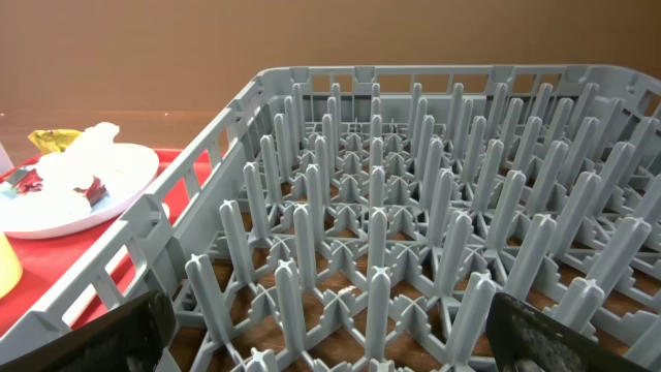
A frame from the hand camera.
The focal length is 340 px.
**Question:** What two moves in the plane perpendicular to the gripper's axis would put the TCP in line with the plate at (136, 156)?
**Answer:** 256 mm left, 78 mm down.

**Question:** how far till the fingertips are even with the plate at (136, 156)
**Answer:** 344 mm.

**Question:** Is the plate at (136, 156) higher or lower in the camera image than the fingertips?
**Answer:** Higher.

